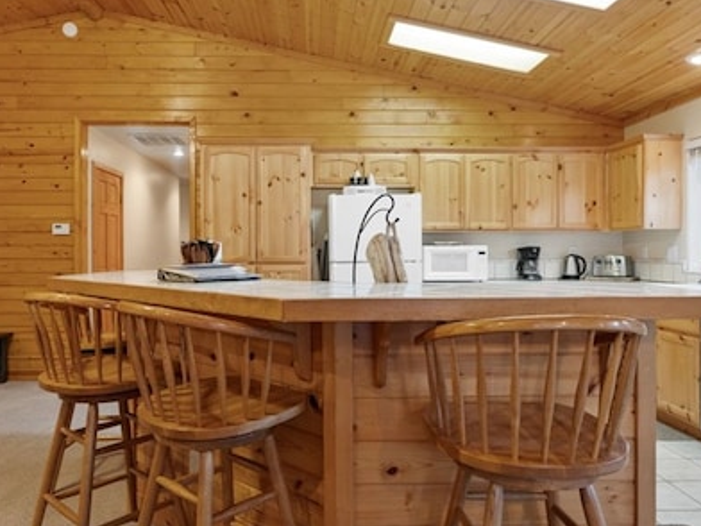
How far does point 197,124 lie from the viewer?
4805 mm

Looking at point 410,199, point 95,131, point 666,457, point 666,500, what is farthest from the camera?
point 95,131

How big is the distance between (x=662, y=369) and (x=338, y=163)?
2915 mm

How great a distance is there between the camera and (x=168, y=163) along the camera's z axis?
7821 mm

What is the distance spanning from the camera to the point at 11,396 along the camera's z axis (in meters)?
4.09

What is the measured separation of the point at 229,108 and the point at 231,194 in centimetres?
92

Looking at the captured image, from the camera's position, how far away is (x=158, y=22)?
4.78m

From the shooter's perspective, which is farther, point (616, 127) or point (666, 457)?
point (616, 127)

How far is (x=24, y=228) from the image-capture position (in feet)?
15.3

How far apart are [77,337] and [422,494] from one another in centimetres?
121

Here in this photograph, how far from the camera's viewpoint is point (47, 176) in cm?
470

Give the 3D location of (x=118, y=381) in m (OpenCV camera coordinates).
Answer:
(-0.78, 0.40, 1.72)

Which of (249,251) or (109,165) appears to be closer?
(249,251)

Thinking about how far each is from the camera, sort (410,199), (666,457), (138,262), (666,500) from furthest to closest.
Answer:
(138,262) > (410,199) > (666,457) > (666,500)

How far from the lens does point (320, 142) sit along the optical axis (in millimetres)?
4861

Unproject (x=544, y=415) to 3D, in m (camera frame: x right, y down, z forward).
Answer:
(0.39, 0.31, 1.07)

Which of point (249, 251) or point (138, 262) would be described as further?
point (138, 262)

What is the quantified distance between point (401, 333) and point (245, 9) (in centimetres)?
364

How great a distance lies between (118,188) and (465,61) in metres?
4.08

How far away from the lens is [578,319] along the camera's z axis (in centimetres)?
105

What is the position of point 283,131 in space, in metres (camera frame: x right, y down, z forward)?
(-0.63, -1.21, 4.86)

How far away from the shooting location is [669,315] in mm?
1345

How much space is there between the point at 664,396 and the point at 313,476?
3.06 metres
